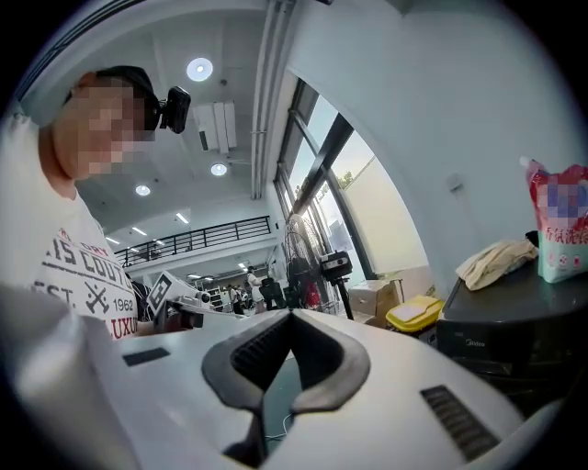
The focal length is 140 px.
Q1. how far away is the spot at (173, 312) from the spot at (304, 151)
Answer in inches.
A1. Straight line: 122.7 inches.

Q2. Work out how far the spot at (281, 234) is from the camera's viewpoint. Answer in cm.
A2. The spot at (281, 234) sits about 425.8 centimetres away.

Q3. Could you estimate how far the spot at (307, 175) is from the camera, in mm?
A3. Its depth is about 2493 millimetres.

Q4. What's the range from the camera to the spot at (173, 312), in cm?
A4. Its depth is about 14.2 centimetres.

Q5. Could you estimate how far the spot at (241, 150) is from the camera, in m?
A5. Roughly 3.939 metres from the viewpoint.

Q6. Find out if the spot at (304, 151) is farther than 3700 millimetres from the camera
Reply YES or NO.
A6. NO

